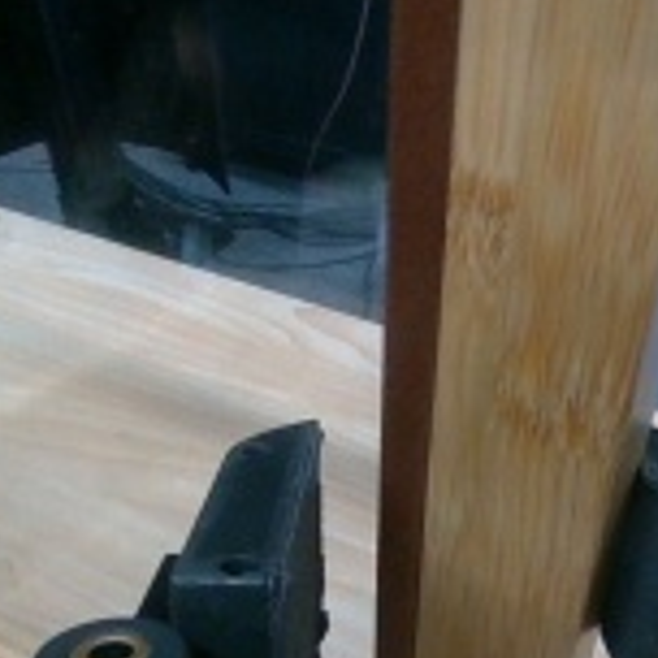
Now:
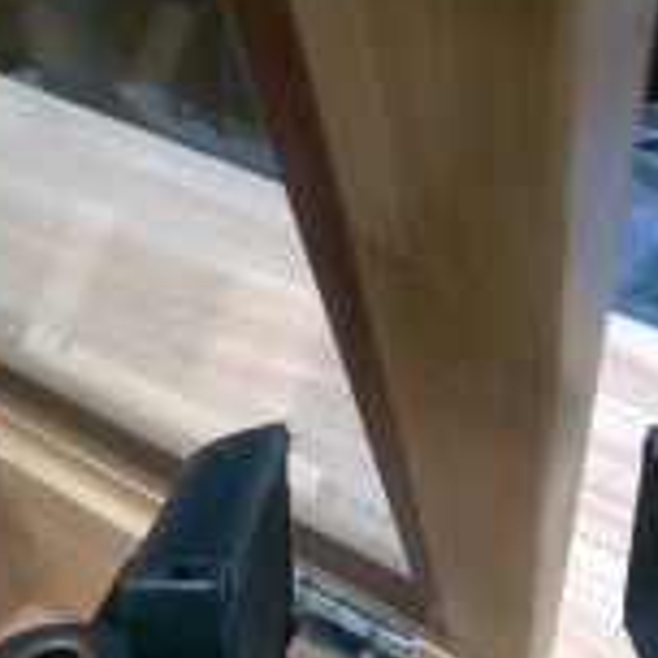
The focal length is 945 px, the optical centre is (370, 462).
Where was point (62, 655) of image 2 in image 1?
on the gripper
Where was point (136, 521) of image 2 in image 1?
out of view
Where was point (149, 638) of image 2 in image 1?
on the gripper
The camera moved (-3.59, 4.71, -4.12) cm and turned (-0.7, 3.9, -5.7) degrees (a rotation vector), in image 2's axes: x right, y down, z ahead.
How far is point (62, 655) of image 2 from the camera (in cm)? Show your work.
Match in image 1: it moves with the camera, so can't triangulate
Estimated depth ≈ 7.0 cm
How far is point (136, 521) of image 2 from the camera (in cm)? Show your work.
Match in image 1: out of view, so can't triangulate
Estimated depth ≈ 22.7 cm
